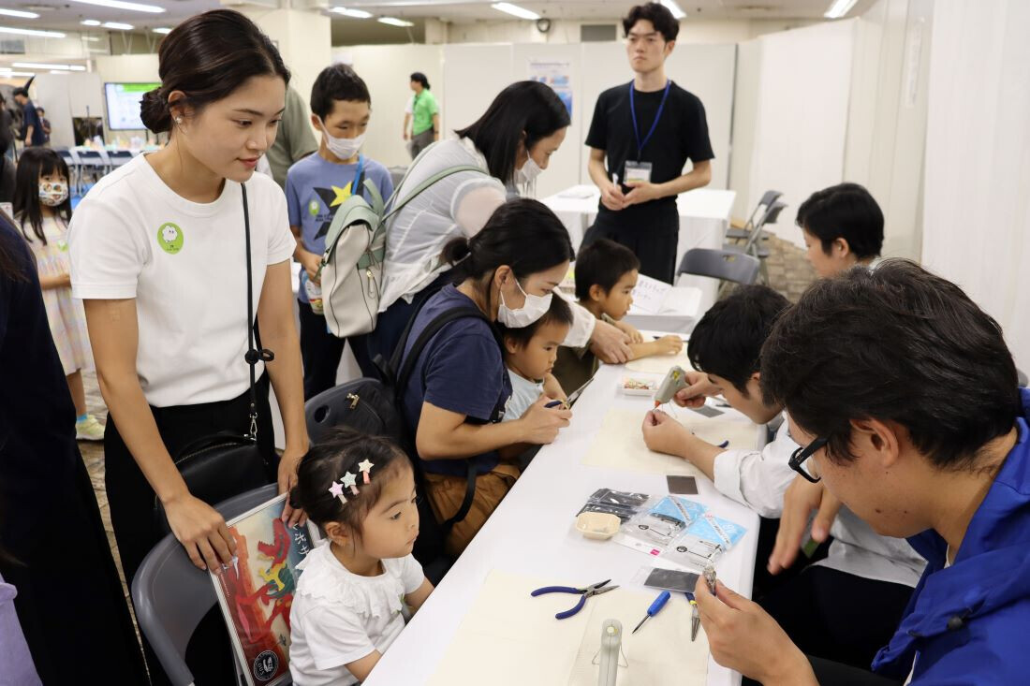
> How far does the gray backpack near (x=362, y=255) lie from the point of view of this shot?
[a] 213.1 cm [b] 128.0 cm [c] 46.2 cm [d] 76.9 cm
[a] 213.1 cm
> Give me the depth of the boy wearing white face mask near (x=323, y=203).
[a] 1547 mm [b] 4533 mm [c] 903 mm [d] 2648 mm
[d] 2648 mm
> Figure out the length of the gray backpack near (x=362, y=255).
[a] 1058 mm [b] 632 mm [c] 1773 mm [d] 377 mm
[d] 377 mm
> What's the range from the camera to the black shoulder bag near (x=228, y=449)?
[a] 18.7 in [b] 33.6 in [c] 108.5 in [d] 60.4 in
[d] 60.4 in
